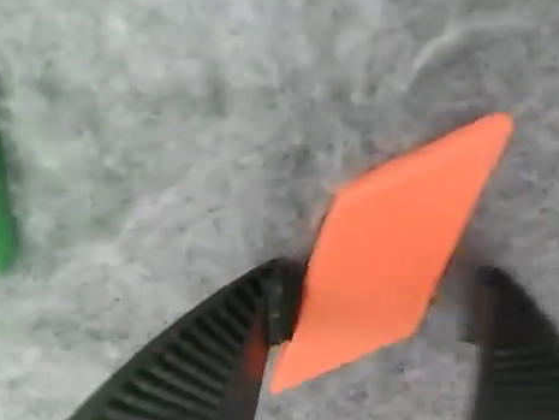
Question: What's the camera's distance to the point at column 57, row 306?
[A] 0.060 m
[B] 0.028 m
[C] 0.129 m
Answer: C

Question: How much distance separates the camera from the point at column 71, row 47?
[A] 0.191 m
[B] 0.341 m
[C] 0.607 m
[D] 0.107 m
Answer: D

Question: The point at column 506, row 242 and the point at column 548, row 354: which one is nearer to the camera?
[A] the point at column 548, row 354
[B] the point at column 506, row 242
Answer: A

